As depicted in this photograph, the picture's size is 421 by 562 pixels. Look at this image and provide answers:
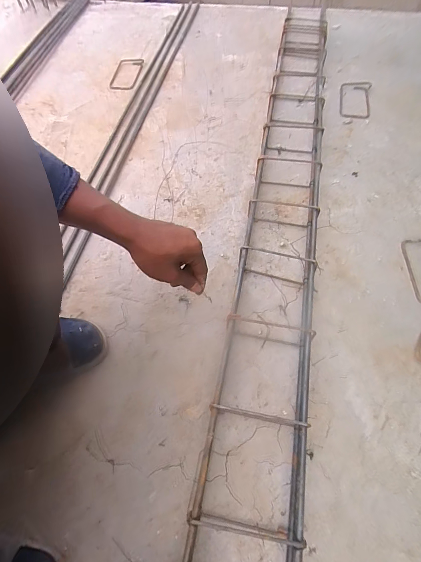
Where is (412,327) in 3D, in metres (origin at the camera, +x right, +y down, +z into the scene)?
(0.371, 0.085, 0.561)

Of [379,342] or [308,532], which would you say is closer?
[308,532]

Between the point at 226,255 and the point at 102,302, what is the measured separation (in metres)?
0.272

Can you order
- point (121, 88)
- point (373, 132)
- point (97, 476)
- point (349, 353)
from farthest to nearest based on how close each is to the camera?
1. point (121, 88)
2. point (373, 132)
3. point (349, 353)
4. point (97, 476)

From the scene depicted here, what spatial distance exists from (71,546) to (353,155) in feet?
3.209

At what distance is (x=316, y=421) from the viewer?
0.492 meters

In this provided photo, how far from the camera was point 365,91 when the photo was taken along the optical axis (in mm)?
936

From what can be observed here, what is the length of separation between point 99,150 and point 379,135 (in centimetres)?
77.2

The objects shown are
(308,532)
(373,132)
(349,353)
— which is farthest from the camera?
(373,132)

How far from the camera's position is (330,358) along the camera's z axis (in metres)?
0.539

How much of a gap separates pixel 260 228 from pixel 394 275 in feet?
0.954

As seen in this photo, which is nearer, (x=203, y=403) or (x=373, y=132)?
(x=203, y=403)

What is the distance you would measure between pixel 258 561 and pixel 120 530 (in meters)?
0.192

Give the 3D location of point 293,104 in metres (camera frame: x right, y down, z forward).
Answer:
(0.252, -0.534, 0.925)

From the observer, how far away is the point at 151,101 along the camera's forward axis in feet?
3.101

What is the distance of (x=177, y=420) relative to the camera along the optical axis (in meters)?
0.498

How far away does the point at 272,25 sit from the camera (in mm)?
1181

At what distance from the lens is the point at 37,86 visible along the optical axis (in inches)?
39.62

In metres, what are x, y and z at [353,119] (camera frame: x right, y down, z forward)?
(0.413, -0.465, 0.885)

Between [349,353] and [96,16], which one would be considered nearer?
[349,353]

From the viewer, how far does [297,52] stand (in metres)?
1.052

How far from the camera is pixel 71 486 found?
1.506ft

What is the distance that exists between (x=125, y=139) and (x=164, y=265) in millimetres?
618
